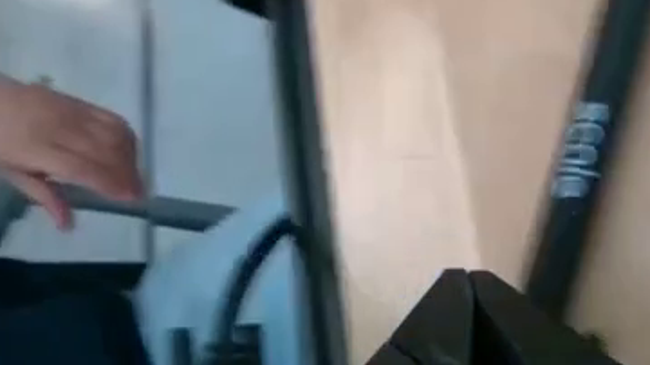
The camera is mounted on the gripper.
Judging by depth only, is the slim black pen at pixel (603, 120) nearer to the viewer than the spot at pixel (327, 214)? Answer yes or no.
yes

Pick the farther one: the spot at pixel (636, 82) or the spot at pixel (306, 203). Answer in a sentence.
Checking the spot at pixel (636, 82) against the spot at pixel (306, 203), the farther from the camera turns out to be the spot at pixel (306, 203).

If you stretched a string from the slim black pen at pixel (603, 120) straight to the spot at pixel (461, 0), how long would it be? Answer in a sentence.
The actual distance between the slim black pen at pixel (603, 120) and the spot at pixel (461, 0) is close to 2.0 in.

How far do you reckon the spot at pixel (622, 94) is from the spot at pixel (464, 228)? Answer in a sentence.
The spot at pixel (622, 94) and the spot at pixel (464, 228) are 1.7 in apart.

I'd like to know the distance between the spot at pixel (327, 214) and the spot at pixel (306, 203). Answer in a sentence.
Going straight from the spot at pixel (327, 214) to the spot at pixel (306, 203) covers 0.4 in.

